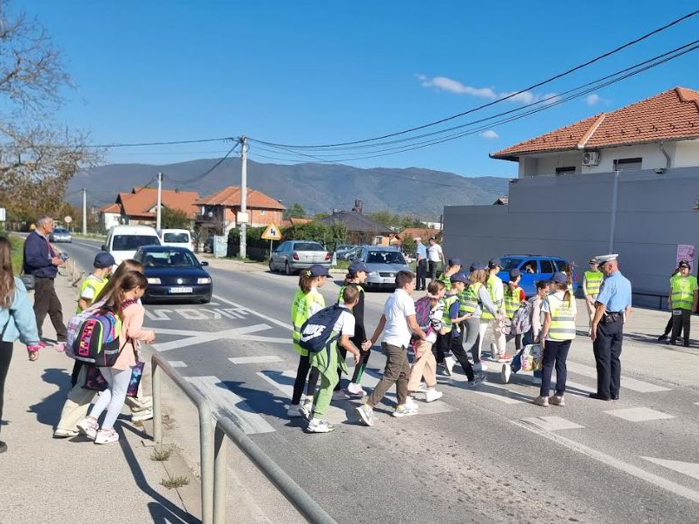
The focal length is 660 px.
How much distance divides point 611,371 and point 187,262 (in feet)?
39.1

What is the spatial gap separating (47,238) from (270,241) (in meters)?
32.2

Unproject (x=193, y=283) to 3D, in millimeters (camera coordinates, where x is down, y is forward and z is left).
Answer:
(518, 16075, 3795)

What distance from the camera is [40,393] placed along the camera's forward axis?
7229mm

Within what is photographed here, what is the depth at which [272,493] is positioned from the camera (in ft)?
16.2

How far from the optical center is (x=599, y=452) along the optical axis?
19.5 ft

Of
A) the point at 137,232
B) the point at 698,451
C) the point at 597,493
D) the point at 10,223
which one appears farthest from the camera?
the point at 10,223

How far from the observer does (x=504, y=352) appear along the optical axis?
10.5 meters

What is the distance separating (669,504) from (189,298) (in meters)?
13.4

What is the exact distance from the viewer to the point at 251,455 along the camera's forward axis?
10.2ft

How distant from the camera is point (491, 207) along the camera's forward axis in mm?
28685

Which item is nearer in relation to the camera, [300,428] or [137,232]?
[300,428]

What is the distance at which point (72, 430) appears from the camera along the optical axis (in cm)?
566

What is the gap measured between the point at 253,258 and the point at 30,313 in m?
39.9

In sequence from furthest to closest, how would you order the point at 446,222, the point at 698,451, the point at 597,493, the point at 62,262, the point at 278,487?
1. the point at 446,222
2. the point at 62,262
3. the point at 698,451
4. the point at 597,493
5. the point at 278,487

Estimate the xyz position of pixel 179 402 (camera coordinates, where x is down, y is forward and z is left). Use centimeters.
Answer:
(158, 747, 192)

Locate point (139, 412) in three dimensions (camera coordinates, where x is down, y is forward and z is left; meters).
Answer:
(1.41, 6.21, 1.97)

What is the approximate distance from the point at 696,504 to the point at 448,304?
4.26m

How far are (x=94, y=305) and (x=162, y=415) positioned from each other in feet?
5.50

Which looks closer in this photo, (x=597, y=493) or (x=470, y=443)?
(x=597, y=493)

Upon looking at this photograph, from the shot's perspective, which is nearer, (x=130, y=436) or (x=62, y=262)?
(x=130, y=436)

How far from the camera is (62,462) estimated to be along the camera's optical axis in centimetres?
510

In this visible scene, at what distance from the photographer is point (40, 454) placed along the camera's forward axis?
17.3ft
